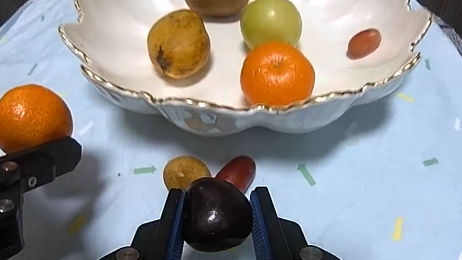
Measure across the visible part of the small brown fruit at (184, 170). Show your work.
Physical size: about 2.4 cm
Opposite edges: (163, 182), (202, 161)
Apparent size = sqrt((202 - 163)^2 + (182 - 161)^2) = 44 px
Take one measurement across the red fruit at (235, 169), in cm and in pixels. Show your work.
Physical size: about 1.8 cm
Opposite edges: (225, 164), (254, 179)
Apparent size = sqrt((254 - 225)^2 + (179 - 164)^2) = 33 px
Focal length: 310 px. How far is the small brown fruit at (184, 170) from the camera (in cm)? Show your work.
Depth = focal length * physical size / apparent size = 310 * 2.4 / 44 = 16.9 cm
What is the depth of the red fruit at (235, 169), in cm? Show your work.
Depth = focal length * physical size / apparent size = 310 * 1.8 / 33 = 16.9 cm
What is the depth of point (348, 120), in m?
0.200
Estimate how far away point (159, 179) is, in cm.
18.4
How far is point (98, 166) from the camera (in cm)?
19.3
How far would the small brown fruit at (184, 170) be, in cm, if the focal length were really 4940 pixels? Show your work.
Depth = focal length * physical size / apparent size = 4940 * 2.4 / 44 = 269.5 cm
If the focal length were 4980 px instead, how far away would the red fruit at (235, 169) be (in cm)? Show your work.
Depth = focal length * physical size / apparent size = 4980 * 1.8 / 33 = 271.6 cm
